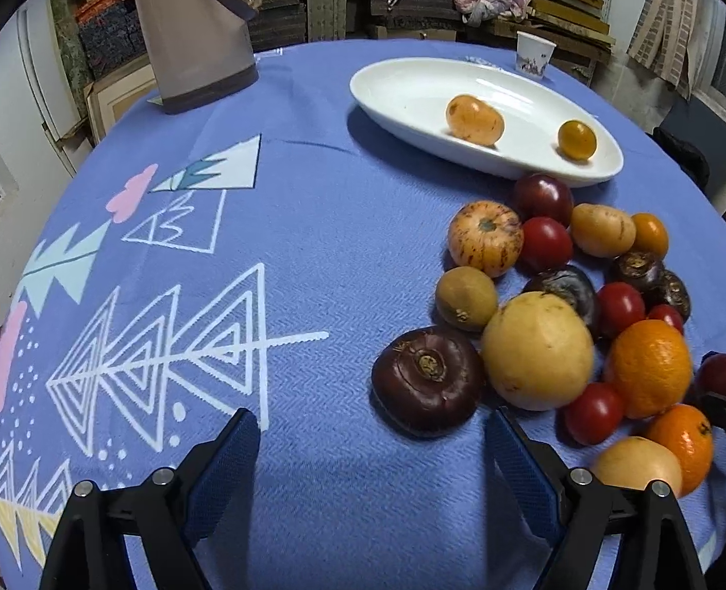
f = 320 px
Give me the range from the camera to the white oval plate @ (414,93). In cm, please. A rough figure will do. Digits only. 28
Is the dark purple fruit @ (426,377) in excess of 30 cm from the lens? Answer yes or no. No
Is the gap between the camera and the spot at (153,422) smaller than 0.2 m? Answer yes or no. Yes
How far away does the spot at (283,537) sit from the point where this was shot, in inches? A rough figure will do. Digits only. 4
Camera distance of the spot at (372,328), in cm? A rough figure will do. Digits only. 14
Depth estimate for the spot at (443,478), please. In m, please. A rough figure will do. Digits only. 0.10
